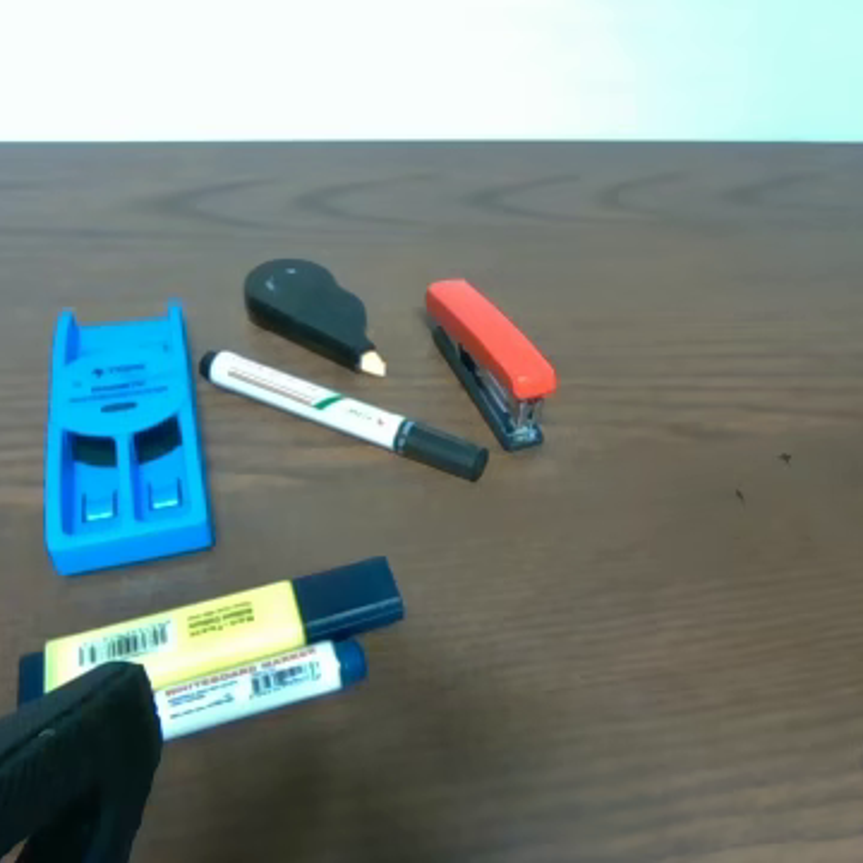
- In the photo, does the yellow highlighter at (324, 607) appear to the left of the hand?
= yes
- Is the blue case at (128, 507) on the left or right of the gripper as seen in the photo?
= left
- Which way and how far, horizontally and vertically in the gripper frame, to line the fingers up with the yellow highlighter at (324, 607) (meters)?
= left: 0.060; down: 0.092
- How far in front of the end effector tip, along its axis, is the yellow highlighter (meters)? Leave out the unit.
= 0.133
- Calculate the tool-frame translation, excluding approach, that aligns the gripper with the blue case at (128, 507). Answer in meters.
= left: 0.135; down: 0.072
